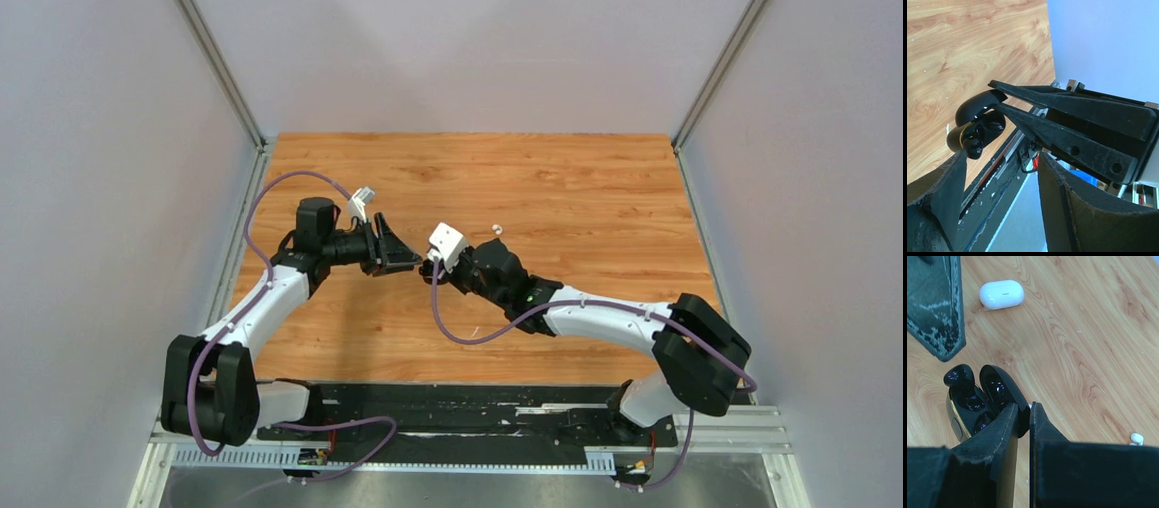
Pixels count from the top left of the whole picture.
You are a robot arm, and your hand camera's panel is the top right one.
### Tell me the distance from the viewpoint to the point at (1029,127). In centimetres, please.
About 19.0 centimetres from the camera.

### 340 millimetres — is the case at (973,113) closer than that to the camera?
yes

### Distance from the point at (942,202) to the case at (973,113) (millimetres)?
Just about 92 millimetres.

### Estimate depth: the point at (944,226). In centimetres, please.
8.4 centimetres, roughly.

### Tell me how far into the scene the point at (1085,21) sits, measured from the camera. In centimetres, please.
Maybe 73.6 centimetres.

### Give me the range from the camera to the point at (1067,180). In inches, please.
3.9 inches, roughly.

